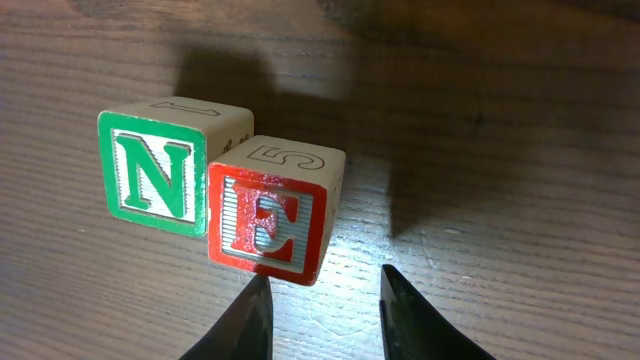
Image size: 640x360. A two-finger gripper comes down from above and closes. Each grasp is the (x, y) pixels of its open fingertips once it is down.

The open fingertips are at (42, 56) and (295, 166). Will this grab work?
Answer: No

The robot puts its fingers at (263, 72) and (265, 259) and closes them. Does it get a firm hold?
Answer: Yes

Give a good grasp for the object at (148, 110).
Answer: [[129, 85], [380, 226]]

